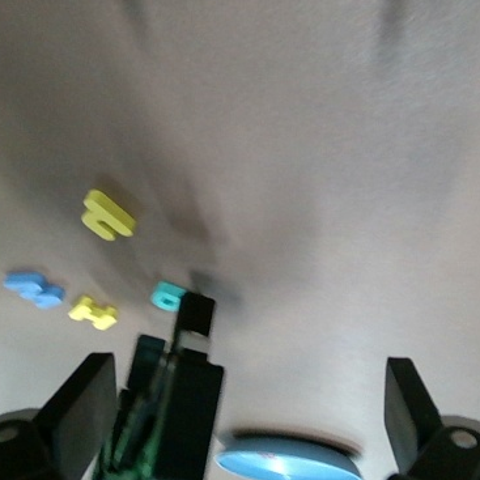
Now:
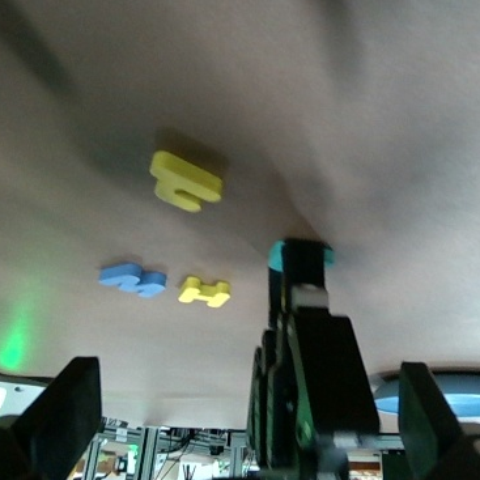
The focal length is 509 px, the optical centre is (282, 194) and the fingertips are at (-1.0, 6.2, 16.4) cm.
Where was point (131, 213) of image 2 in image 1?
[56, 229]
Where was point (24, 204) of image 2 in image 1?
out of view
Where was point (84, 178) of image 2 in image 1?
[29, 189]
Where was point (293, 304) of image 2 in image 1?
[179, 345]
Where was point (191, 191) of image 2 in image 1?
[111, 224]
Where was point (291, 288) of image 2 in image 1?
[180, 330]
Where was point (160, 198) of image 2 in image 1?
[84, 223]
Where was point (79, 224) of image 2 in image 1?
[6, 227]
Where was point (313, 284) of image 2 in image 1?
[200, 332]
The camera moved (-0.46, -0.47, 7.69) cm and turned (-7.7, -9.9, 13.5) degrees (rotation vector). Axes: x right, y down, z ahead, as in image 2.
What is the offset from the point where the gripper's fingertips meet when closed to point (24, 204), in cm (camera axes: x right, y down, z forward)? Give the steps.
Match in image 1: out of view, so can't triangulate
Estimated depth: about 25.0 cm
Right of the camera = (x - centre x) * depth / focal length = (24 - 282) * 25.0 / 509 = -12.7 cm
Down from the camera = (y - centre y) * depth / focal length = (204 - 194) * 25.0 / 509 = 0.5 cm
From the fingertips = (right, down, depth) - fingertips = (-12.7, 0.5, 25.0) - (-1.0, 6.2, 16.4) = (-11.7, -5.7, 8.6) cm
Would closing now pinch that exact spot? no
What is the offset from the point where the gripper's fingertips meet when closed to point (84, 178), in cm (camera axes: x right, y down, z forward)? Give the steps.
Match in image 1: (29, 189)
Lens distortion: small
Corrected for the turn = (29, 189) rotated by (7.7, 9.9, -13.5) degrees = (127, 169)
Shift in x = 127 - 84 = 43 px
Pixels from centre = 127 - 282 = -155 px
Depth = (focal length * move right - pixels from centre * move ahead) / shift = (509 * (-0.46) - (-155) * 7.69) / 43 = (-234.14 - (-1191.95)) / 43 = 957.81 / 43 = 22.3 cm
Right of the camera = (x - centre x) * depth / focal length = (84 - 282) * 22.3 / 509 = -8.7 cm
Down from the camera = (y - centre y) * depth / focal length = (178 - 194) * 22.3 / 509 = -0.7 cm
From the fingertips = (right, down, depth) - fingertips = (-8.7, -0.7, 22.3) - (-1.0, 6.2, 16.4) = (-7.7, -6.9, 5.9) cm
Would closing now pinch that exact spot? no
